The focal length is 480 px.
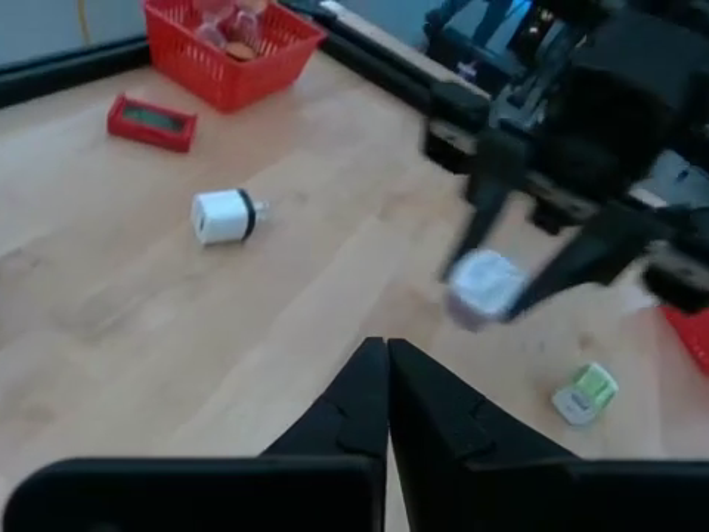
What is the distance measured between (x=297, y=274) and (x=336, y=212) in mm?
84

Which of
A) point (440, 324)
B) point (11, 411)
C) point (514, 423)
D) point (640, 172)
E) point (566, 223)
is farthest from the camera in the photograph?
point (440, 324)

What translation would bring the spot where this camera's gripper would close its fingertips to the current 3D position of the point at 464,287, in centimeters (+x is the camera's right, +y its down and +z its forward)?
(4.6, -1.0, 12.1)

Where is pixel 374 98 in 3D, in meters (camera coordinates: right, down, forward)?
(0.023, -0.197, 0.565)

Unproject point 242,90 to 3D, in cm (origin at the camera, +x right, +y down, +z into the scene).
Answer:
(-9.9, -15.5, 42.1)

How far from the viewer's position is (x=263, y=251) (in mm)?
336

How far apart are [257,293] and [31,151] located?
0.18 m

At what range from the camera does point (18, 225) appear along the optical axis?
0.901 feet

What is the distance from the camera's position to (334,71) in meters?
0.57

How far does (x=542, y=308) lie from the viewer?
414 millimetres

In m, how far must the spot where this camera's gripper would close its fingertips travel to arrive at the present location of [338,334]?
0.20

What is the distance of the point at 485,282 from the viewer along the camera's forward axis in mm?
230

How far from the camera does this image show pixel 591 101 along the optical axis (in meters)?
0.22

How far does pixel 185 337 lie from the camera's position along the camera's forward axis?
0.882ft

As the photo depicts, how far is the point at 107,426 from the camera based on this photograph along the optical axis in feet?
0.73

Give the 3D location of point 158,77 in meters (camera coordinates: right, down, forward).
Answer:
(-0.179, -0.172, 0.431)

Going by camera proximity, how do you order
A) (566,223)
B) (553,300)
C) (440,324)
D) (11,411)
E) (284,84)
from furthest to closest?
(284,84) → (553,300) → (440,324) → (566,223) → (11,411)

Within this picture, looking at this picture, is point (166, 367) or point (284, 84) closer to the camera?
point (166, 367)

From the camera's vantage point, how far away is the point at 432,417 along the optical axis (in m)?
0.07

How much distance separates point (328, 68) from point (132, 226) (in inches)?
14.16

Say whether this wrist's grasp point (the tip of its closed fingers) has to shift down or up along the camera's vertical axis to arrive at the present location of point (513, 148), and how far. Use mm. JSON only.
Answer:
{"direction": "up", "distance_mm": 80}

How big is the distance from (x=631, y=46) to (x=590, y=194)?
68 mm

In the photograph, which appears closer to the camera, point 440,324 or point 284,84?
point 440,324

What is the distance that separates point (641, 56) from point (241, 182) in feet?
0.89

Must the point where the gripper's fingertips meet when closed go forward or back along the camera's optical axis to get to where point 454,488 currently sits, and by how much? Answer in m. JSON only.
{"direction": "back", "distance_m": 0.049}

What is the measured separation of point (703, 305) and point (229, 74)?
36.7 centimetres

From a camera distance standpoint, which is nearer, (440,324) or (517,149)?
(517,149)
